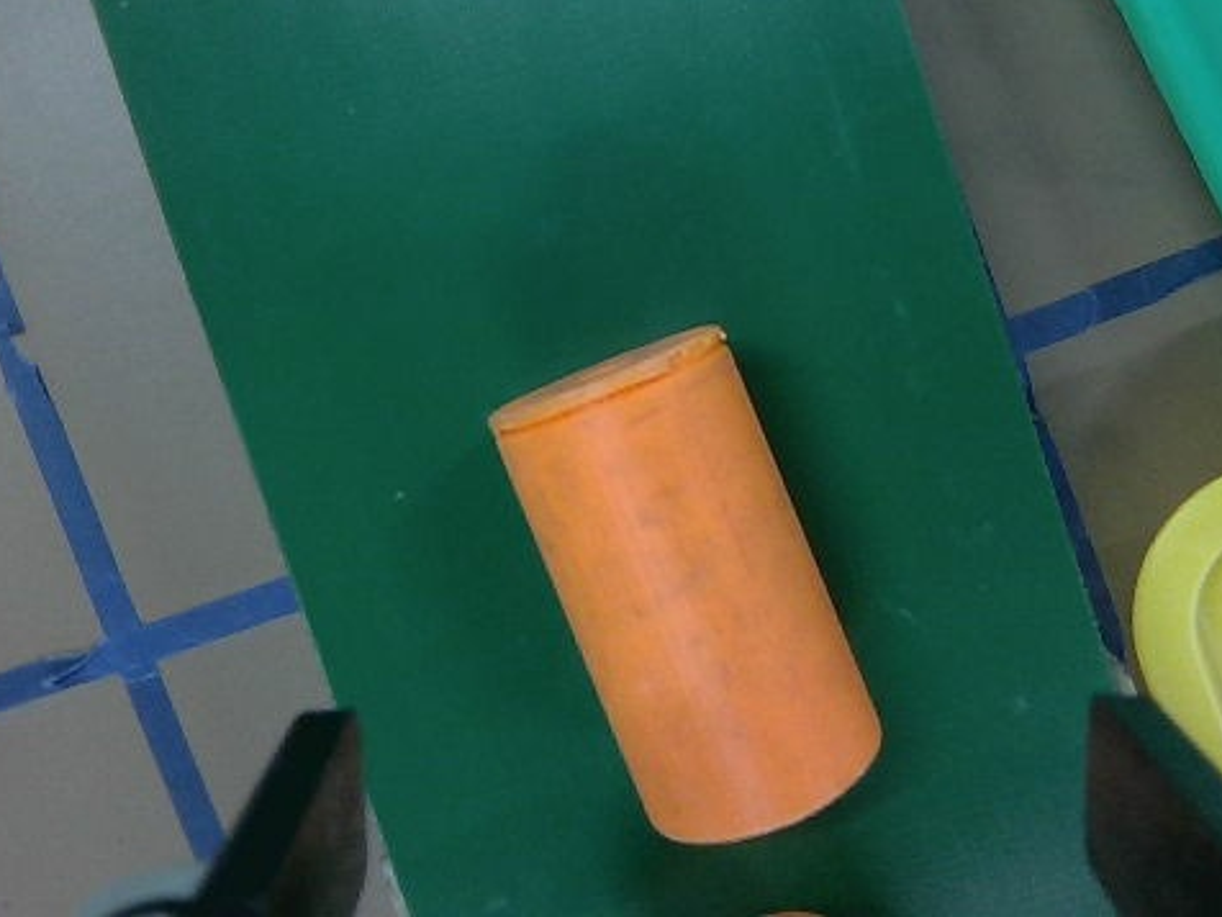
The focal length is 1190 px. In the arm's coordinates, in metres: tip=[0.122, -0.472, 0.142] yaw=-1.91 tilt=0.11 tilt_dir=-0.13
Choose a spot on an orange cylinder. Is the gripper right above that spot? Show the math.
Orange cylinder: pixel (650, 486)
Going straight down, the gripper lands at: (706, 649)
Offset right in the image ≈ -0.010 m
Offset up in the image ≈ 0.027 m
Image right, in the arm's axes = (cos(yaw), sin(yaw)) = (cos(-1.91), sin(-1.91)) = (-0.333, -0.943)
Image up, in the arm's axes = (-sin(yaw), cos(yaw)) = (0.943, -0.333)
Move = offset right × image right + offset up × image up = -0.010 × (-0.333, -0.943) + 0.027 × (0.943, -0.333) = (0.029, 0.000) m
Goal = tip + move = (0.122, -0.472) + (0.029, 0.000) = (0.151, -0.472) m
Distance to move = √(0.029² + 0.000²) = 0.029 m
Lined up (within 0.02 m)? 0.029 ≥ 0.02, so no
